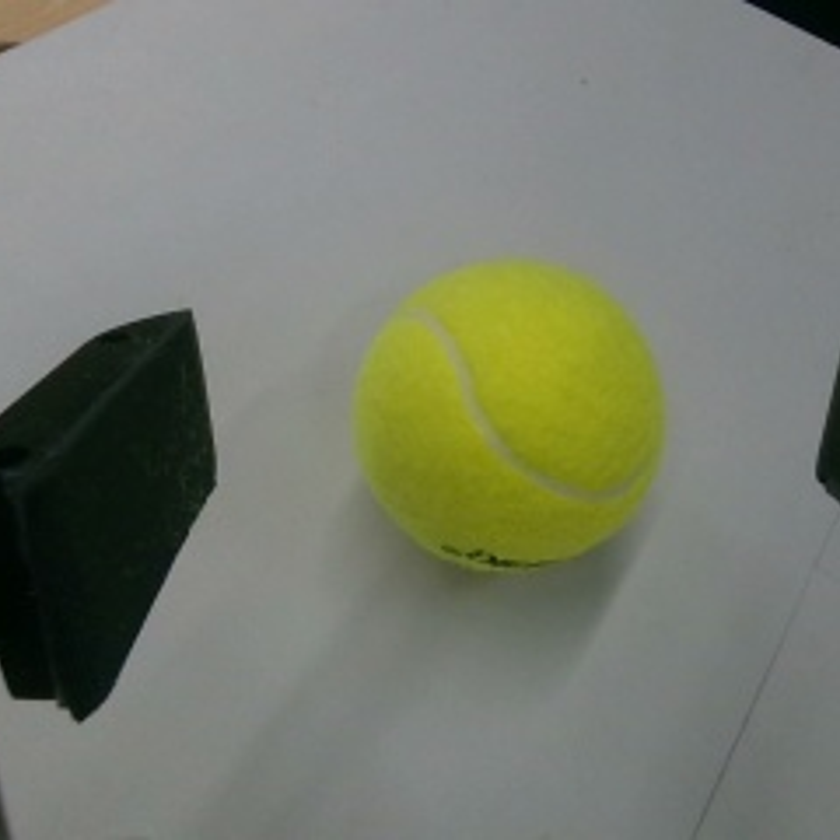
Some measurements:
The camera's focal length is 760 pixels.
Operator: How broad is the yellow-green tennis ball (millimetres)? Number only.
Robot: 61
